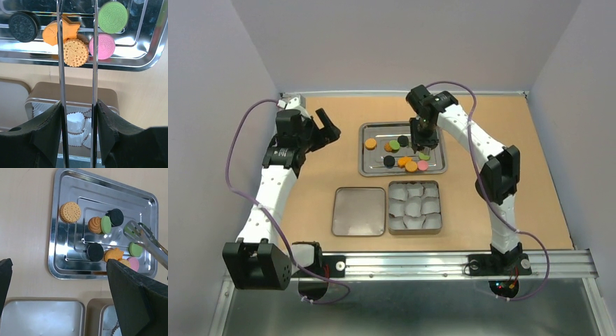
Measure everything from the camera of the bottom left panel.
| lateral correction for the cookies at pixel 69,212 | Right |
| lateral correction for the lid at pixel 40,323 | Left |
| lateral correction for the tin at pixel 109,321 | Right |
